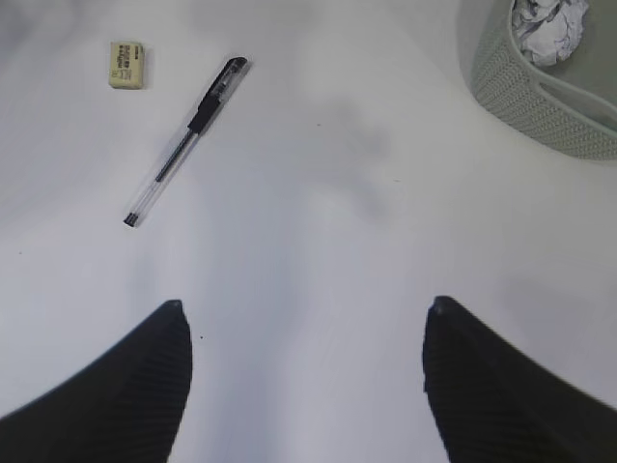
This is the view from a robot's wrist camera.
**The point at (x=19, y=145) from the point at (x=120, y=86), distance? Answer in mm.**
84

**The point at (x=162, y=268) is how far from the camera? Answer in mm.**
345

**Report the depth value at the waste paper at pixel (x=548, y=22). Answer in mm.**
331

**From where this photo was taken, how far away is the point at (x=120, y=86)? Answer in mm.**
350

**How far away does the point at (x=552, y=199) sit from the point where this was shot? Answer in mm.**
370

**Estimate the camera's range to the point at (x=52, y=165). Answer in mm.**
347

